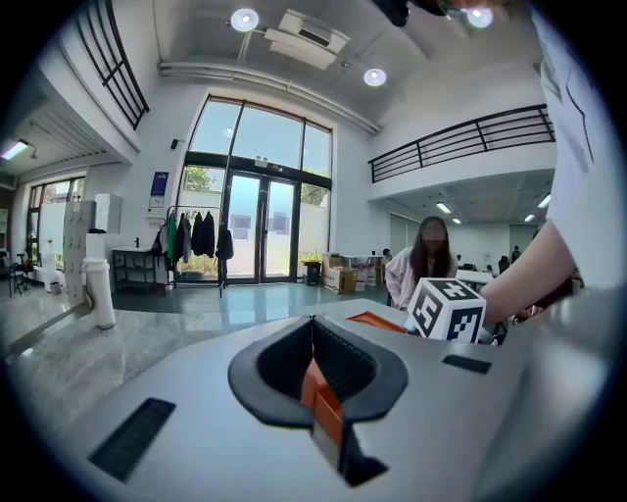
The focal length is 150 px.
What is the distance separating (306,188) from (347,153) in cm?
156.1

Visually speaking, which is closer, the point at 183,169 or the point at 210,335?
the point at 210,335

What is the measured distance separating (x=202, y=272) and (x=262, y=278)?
123.4cm

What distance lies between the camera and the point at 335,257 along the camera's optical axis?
3.33 metres

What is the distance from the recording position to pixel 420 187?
263.2 cm

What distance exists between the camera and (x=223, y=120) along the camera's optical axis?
2341 millimetres

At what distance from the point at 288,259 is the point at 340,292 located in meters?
1.37

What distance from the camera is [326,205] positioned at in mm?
3718

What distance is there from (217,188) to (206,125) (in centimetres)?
150.8

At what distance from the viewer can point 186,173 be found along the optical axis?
2170 mm

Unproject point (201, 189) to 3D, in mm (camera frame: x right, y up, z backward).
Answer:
(-2112, 1103, -2351)

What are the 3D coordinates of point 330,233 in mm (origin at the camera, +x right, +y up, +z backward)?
(489, 338, -3711)

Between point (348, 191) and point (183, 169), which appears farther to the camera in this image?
point (348, 191)

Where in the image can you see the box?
(376, 319)

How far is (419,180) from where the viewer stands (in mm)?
2628

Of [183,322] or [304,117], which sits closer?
[183,322]

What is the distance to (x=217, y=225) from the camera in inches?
99.90

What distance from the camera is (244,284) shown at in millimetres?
2877
